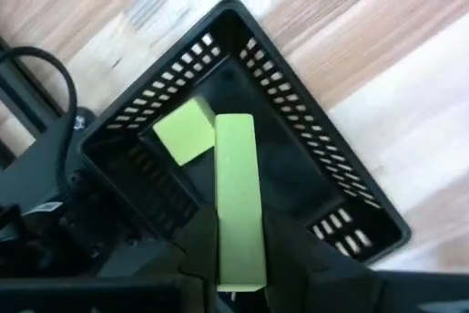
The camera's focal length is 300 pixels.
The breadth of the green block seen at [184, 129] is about four centimetres.
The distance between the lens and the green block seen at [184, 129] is eighteen centimetres.
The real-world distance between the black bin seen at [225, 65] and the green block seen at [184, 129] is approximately five centimetres.
